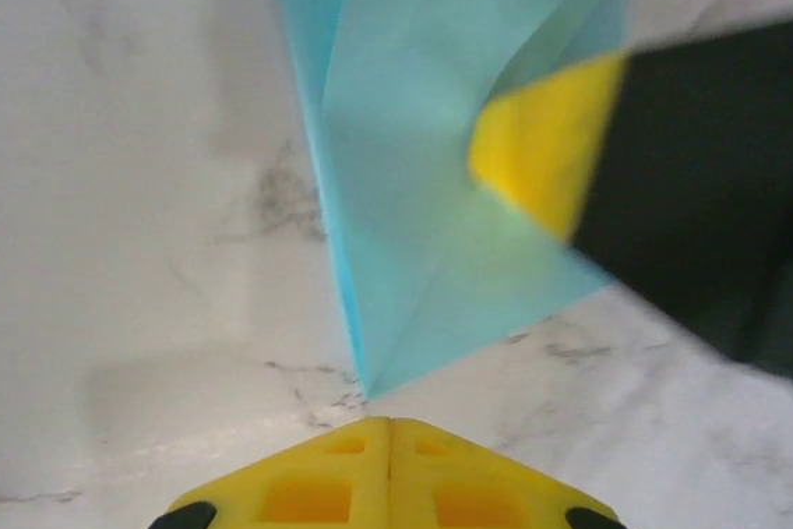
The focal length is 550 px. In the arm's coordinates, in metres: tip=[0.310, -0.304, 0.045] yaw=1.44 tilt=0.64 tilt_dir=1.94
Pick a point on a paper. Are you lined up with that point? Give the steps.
Paper: at (406, 35)
Going straight down, the gripper lands at: (312, 383)
Error right in the image ≈ 0.023 m
Error up in the image ≈ 0.075 m
Image right, in the arm's axes = (cos(yaw), sin(yaw)) = (cos(1.44), sin(1.44)) = (0.130, 0.991)
Image up, in the arm's axes = (-sin(yaw), cos(yaw)) = (-0.991, 0.130)
Move = error right × image right + error up × image up = 0.023 × (0.130, 0.991) + 0.075 × (-0.991, 0.130) = (-0.071, 0.033) m
Target = tip + move = (0.310, -0.304) + (-0.071, 0.033) = (0.239, -0.271) m
Length of the move = √((-0.071)² + 0.033²) = 0.078 m
Lined up (within 0.02 m)? 0.078 ≥ 0.02, so no
